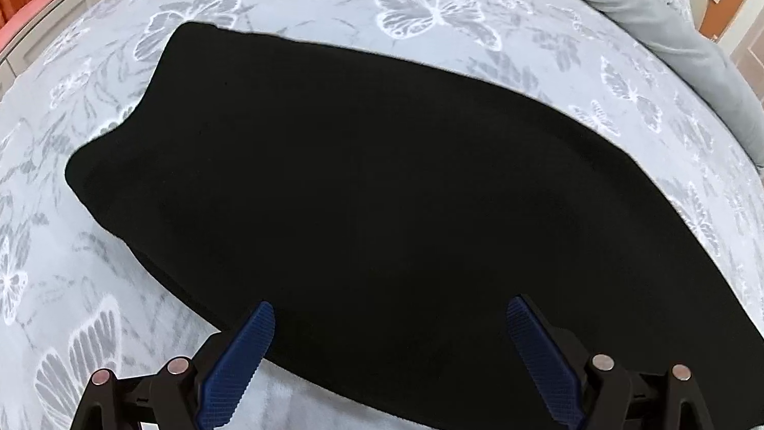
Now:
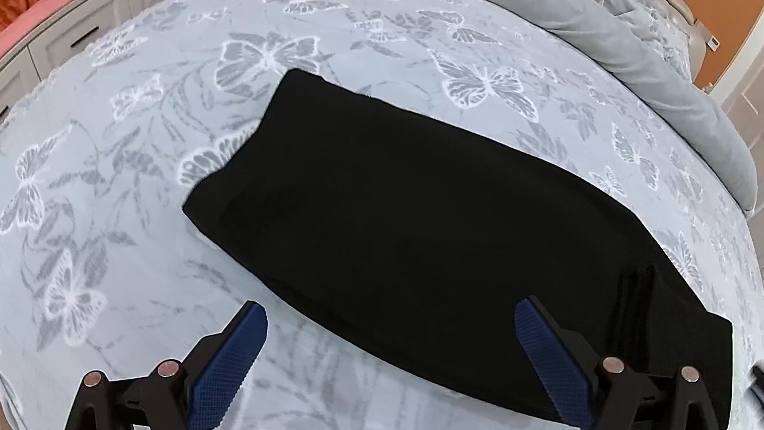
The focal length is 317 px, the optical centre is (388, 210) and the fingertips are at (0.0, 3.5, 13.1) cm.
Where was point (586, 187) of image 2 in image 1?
[564, 123]
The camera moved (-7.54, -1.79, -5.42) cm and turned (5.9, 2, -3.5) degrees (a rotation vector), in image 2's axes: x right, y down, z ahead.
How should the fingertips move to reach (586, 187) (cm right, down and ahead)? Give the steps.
Same point in image 1: (564, 123)
Lens distortion: too large to triangulate
Estimated depth ≈ 26.9 cm
Right of the camera ≈ 19.6 cm
Down from the camera ≈ -2.3 cm
Offset = (right, down, depth) − fingertips = (19.6, -2.3, 26.9) − (0.0, 3.5, 13.1) = (19.6, -5.8, 13.8) cm
Is that point where the fingertips would close? no
